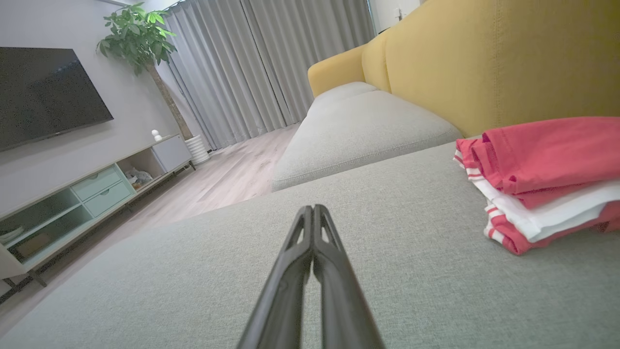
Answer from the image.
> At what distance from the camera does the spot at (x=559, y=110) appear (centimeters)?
Maybe 47 centimeters.
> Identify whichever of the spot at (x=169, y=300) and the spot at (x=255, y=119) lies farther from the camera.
The spot at (x=255, y=119), by depth.
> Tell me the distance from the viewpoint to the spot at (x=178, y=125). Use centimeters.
Around 317 centimeters.
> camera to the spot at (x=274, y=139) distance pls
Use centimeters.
Close to 308 centimeters.
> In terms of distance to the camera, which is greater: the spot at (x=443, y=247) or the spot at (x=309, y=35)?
The spot at (x=309, y=35) is the more distant one.
